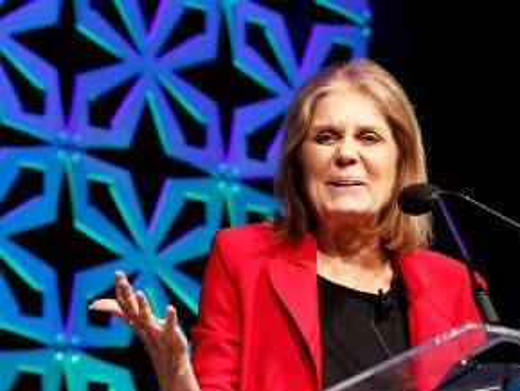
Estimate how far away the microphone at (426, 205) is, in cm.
527.1
